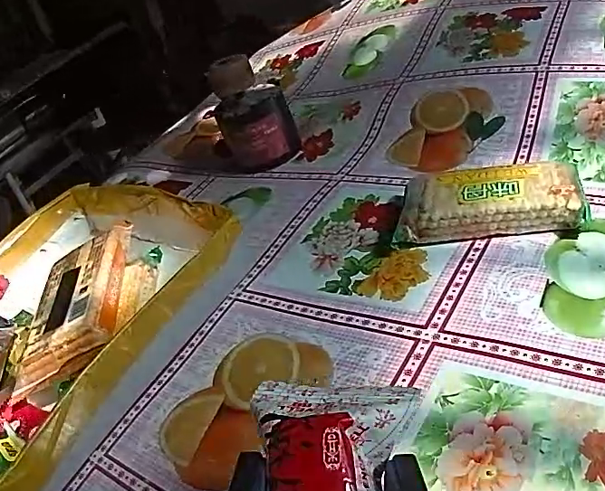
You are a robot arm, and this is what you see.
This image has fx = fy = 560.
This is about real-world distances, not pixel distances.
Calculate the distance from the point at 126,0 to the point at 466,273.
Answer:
About 332.4 cm, straight-line.
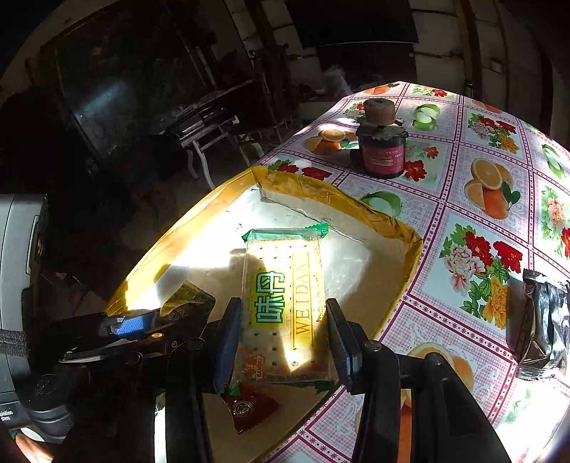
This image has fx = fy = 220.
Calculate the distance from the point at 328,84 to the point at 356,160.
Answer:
About 219.4 cm, straight-line.
